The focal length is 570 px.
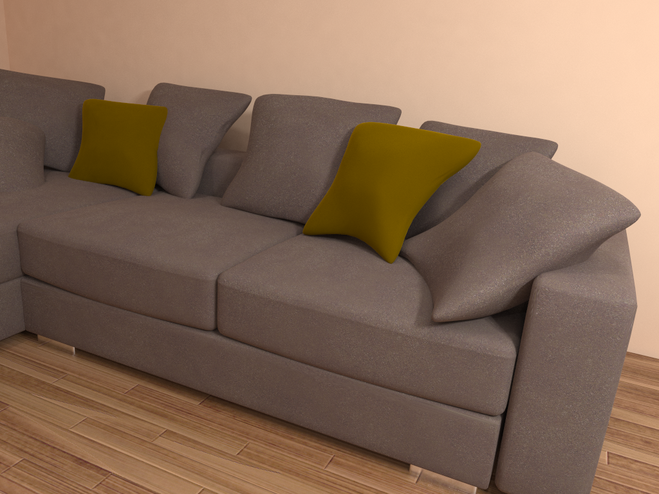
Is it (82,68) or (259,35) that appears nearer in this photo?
(259,35)

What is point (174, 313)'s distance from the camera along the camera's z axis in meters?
2.10

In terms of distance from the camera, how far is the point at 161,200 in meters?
2.85

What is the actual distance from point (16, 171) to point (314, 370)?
6.05ft

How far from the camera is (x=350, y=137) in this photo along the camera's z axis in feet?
8.14

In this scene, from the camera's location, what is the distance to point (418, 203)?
2.14 metres

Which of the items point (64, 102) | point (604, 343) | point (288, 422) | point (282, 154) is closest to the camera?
point (604, 343)

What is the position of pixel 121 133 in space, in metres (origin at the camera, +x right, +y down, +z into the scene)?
(-1.09, -0.59, 2.99)

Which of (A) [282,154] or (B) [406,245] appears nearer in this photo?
(B) [406,245]

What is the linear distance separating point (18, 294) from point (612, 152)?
9.00ft

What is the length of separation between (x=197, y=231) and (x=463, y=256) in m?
1.12

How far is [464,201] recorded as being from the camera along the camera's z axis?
87.7 inches

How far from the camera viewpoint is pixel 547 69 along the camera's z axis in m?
2.70

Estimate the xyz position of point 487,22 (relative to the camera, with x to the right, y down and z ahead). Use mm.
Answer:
(762, -1085, 2754)

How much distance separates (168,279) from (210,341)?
0.27 metres

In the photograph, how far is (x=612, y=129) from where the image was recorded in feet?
8.67

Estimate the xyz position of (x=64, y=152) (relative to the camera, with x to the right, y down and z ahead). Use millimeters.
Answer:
(-1509, -536, 3245)

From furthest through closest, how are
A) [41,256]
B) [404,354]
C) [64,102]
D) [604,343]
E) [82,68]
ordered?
[82,68] → [64,102] → [41,256] → [404,354] → [604,343]

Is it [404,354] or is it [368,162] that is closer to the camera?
[404,354]

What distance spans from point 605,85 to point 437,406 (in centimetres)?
177

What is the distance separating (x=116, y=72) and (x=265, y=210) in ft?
6.06

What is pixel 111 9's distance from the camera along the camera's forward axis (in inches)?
144

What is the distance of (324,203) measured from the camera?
2.40 m
